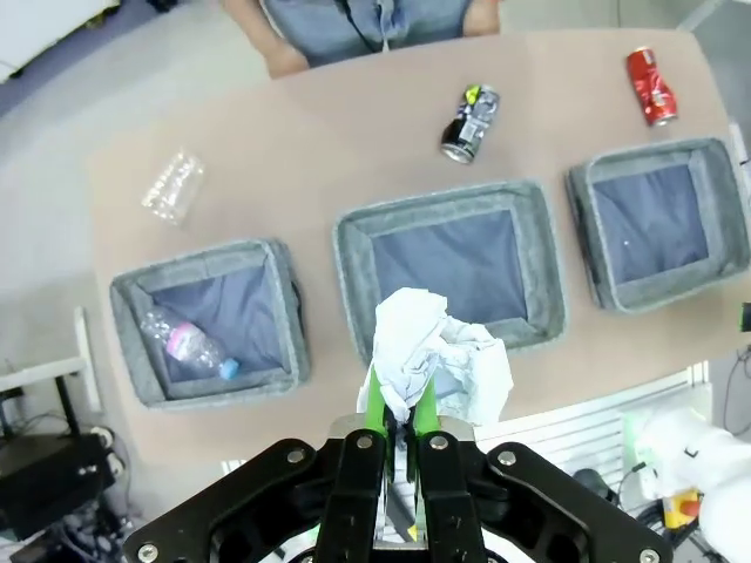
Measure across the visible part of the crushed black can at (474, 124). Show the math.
Actual span ~ 4.5 cm
Endpoints: (456, 115), (485, 130)
Span in pixels = sqrt((485 - 456)**2 + (130 - 115)**2) = 33 px
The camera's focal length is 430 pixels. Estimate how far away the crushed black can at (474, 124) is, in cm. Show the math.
Depth = focal length * actual span / span in pixels = 430 * 4.5 / 33 = 58.6 cm
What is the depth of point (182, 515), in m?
0.084
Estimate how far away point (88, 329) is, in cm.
160.8
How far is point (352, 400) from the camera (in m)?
0.633
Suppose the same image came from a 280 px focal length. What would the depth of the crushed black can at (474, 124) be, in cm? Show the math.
Depth = focal length * actual span / span in pixels = 280 * 4.5 / 33 = 38.2 cm
